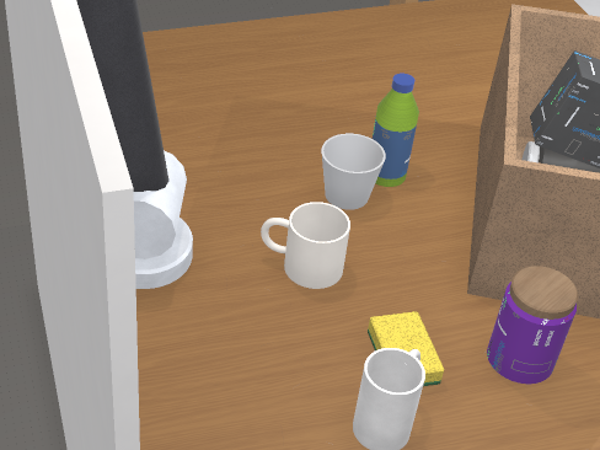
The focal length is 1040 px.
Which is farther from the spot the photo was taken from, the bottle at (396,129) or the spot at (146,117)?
the bottle at (396,129)
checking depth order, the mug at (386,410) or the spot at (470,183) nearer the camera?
the mug at (386,410)
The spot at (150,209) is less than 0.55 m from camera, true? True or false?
false
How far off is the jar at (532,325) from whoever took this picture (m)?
~1.22 m
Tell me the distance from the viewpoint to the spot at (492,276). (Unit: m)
~1.37 m
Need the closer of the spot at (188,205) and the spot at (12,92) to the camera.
the spot at (188,205)
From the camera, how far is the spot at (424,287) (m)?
~1.40 m
